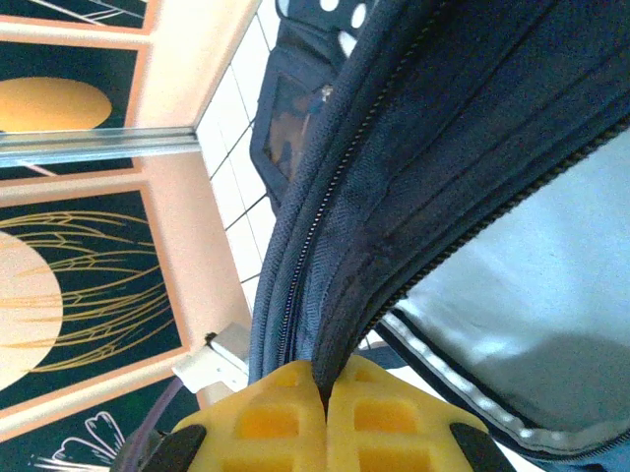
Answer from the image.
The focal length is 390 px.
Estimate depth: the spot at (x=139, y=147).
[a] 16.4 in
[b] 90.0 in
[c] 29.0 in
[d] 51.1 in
c
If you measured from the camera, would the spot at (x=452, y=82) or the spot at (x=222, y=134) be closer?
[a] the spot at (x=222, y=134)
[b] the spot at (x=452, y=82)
b
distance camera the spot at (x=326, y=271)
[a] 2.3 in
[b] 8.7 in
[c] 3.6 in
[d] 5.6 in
c
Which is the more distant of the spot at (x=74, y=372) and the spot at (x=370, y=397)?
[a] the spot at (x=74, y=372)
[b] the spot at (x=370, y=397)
a
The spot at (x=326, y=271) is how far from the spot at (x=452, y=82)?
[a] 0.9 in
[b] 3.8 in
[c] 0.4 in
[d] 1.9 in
d
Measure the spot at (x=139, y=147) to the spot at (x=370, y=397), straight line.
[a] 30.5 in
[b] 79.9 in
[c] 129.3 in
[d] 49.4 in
a
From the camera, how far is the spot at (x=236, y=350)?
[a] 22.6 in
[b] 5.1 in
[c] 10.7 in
c
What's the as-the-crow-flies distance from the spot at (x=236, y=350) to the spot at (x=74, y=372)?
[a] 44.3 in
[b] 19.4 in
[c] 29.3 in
b
